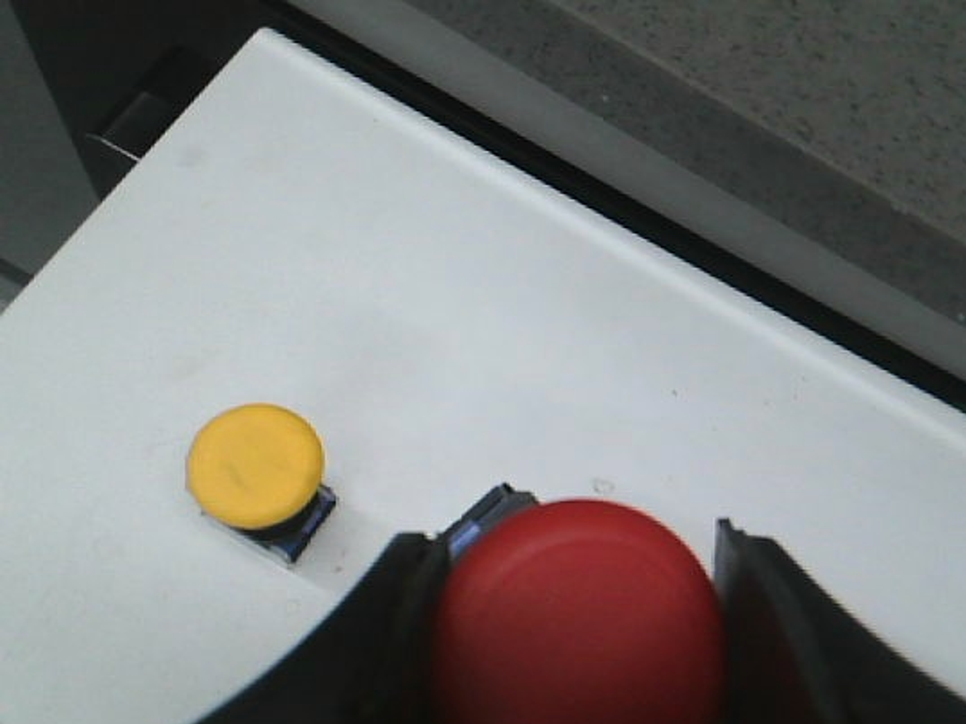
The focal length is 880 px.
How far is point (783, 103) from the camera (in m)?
0.326
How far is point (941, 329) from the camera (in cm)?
37.9
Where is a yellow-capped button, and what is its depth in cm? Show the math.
Location: (257, 457)
Edge pixels: (255, 405), (255, 529)
Apparent size = 529 − 405 = 124 px
Real size ≈ 3.7 cm
Distance = focal length × real size / apparent size = 880 × 3.7 / 124 = 26.3 cm
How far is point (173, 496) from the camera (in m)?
0.322
